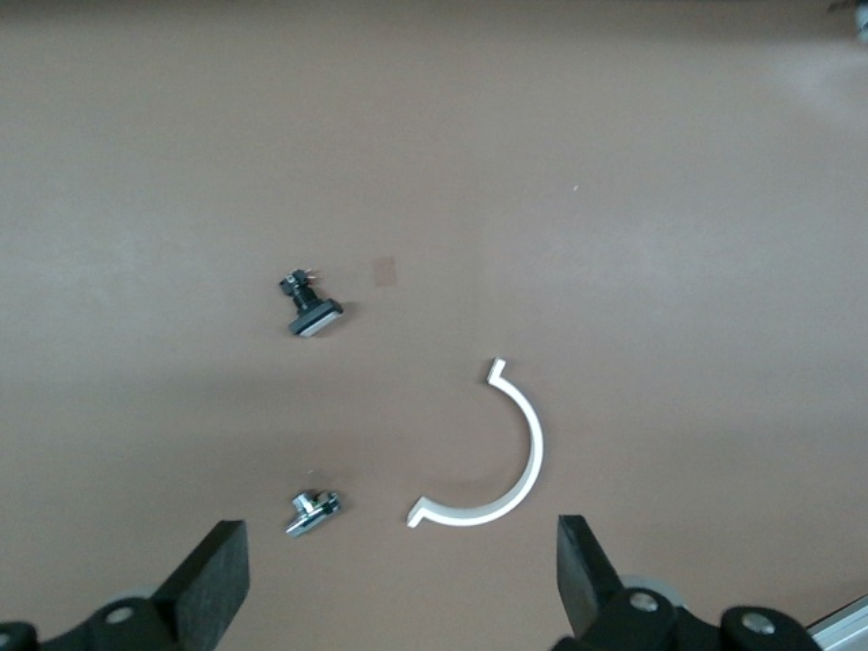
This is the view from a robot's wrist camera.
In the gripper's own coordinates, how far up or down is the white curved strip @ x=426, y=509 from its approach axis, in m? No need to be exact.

Down: 0.16 m

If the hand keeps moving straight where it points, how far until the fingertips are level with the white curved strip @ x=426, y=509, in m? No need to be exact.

Approximately 0.37 m

